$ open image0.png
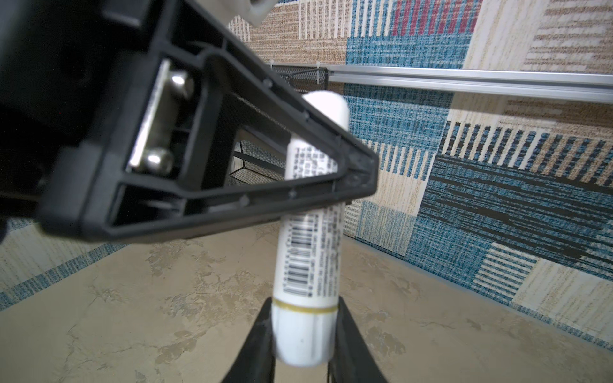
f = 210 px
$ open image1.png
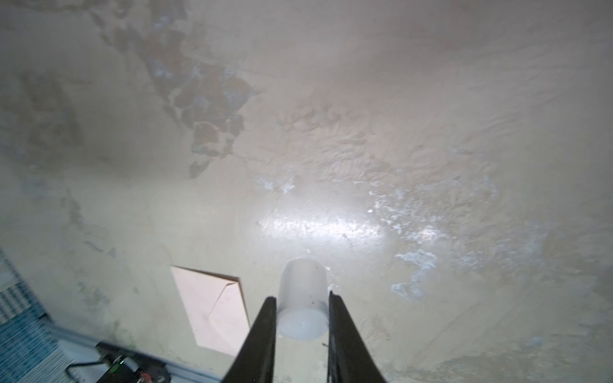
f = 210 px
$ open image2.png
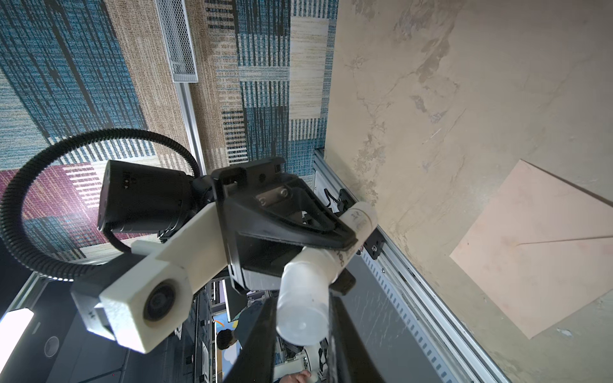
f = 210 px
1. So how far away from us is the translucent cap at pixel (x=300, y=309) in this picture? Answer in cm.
9.1
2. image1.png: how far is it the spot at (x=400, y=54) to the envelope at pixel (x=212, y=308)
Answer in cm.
35.7
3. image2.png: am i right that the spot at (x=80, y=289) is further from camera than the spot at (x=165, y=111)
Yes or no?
no
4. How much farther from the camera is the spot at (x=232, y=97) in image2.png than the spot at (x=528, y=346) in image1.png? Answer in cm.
41.0
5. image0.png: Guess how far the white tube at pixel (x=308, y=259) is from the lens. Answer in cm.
7.3
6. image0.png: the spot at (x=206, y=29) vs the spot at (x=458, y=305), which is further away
spot at (x=458, y=305)
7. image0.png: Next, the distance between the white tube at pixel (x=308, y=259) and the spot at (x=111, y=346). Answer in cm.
47.2
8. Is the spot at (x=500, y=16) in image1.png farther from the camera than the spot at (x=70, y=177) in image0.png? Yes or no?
yes
